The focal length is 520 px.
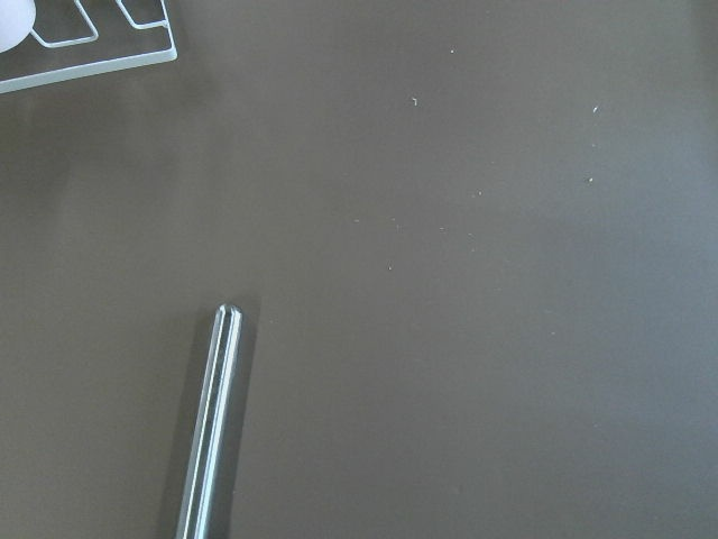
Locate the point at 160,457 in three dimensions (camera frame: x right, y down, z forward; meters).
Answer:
(-0.152, 0.142, 0.399)

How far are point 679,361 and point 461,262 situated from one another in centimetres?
21.8

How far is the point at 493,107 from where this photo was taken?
480mm

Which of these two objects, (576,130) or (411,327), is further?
(576,130)

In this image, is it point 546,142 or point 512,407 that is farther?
point 546,142

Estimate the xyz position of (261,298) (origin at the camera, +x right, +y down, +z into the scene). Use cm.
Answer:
(-8.0, 2.1, 42.7)

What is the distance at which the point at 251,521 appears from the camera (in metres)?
0.40

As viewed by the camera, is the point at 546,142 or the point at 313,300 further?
the point at 546,142

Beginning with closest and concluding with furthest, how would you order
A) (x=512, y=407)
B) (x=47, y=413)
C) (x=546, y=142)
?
(x=47, y=413), (x=512, y=407), (x=546, y=142)

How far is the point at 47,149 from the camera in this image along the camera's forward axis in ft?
1.38

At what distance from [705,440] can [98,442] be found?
509mm

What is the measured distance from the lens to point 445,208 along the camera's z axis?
1.509ft

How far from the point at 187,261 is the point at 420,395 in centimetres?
22.0

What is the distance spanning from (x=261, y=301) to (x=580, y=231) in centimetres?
29.1

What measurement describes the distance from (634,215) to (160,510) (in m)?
0.48

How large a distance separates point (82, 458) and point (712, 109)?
64.6 centimetres

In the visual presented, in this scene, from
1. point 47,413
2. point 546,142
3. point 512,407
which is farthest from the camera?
point 546,142

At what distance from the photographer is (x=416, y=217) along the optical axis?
0.46 meters

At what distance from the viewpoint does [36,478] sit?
0.39 meters

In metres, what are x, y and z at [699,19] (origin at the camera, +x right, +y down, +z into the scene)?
(0.346, -0.258, 0.528)

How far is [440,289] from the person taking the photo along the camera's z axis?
44.9 cm

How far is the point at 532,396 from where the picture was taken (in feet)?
1.46

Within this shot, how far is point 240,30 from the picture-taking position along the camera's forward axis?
45.7 cm
